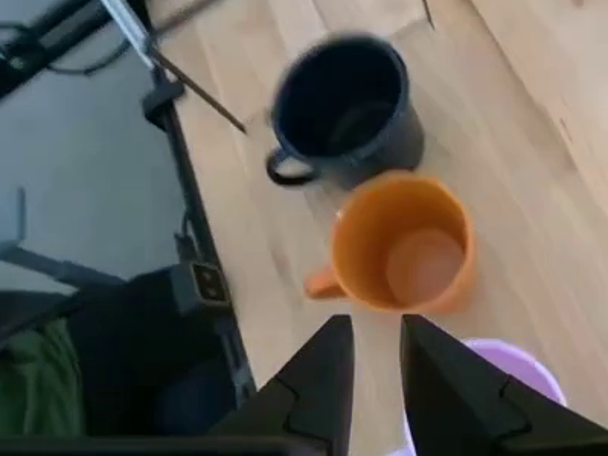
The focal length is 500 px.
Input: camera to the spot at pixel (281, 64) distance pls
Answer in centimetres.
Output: Roughly 55.0 cm from the viewpoint.
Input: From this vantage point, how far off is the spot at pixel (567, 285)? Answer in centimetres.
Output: Close to 37.1 cm.
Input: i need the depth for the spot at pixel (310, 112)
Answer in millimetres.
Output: It's 400 mm away.
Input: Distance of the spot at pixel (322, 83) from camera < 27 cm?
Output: Nope.
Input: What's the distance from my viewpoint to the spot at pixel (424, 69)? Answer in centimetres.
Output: Maybe 47.6 cm.
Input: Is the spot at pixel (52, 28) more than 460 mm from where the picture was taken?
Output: Yep.
